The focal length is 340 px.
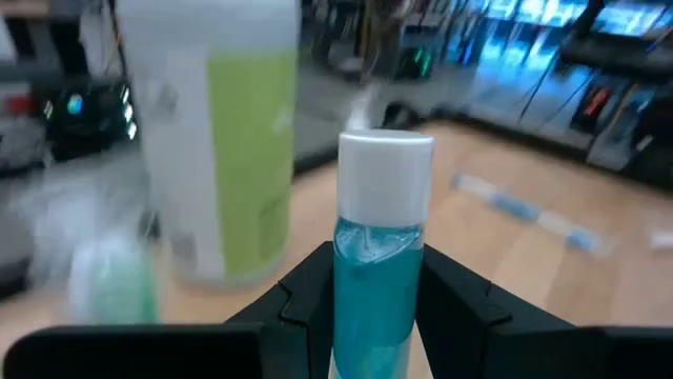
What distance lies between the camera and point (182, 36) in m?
0.178

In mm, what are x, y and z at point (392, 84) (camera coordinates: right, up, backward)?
(703, 1421, -4475)

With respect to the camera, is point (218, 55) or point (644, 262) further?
point (644, 262)

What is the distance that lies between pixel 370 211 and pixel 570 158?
64.6 centimetres

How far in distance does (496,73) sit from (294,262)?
5.363 metres

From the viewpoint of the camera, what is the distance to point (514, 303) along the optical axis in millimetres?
66

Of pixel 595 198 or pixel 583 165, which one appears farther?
pixel 583 165

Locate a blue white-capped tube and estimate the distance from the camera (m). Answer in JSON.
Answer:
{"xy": [381, 266], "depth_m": 0.078}

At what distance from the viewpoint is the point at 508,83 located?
4.641 m

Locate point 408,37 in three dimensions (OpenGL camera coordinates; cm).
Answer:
(93.7, 210.3, -459.0)

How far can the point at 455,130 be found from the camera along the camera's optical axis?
0.666 metres

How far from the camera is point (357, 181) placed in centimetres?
7.7

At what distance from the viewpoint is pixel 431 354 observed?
86mm

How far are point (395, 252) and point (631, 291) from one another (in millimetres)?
363

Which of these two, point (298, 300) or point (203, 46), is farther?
point (203, 46)

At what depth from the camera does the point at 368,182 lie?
2.99 inches

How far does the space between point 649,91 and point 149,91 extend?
2.221ft

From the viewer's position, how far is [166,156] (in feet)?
0.714
